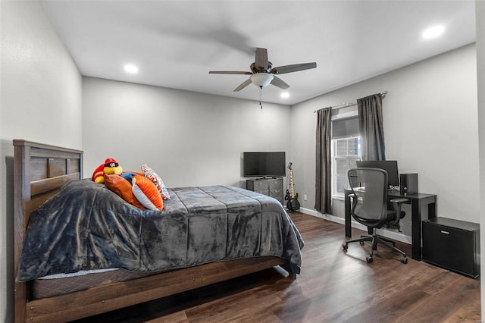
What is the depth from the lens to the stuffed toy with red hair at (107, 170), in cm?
241.4
